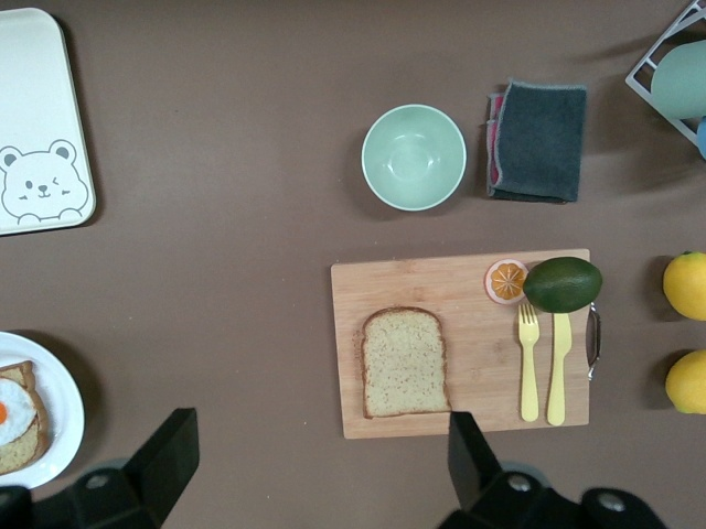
Query: which of point (104, 465) and point (589, 52) does the camera see from farther away
Reply in plain English.
Result: Point (104, 465) is more distant.
Query: Which of these is closer to the viewer: the white plate near (67, 410) or point (158, 440)? Reply in plain English.
Result: Point (158, 440), by the look of it.
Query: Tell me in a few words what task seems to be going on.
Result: preparing or arranging food
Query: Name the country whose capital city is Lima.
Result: Peru
Query: Quick sanity check: point (619, 125) more than 300 millimeters out from the camera? Return a boolean.
Result: true
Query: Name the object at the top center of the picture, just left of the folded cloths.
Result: a light green bowl
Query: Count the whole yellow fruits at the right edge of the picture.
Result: There are two whole yellow fruits.
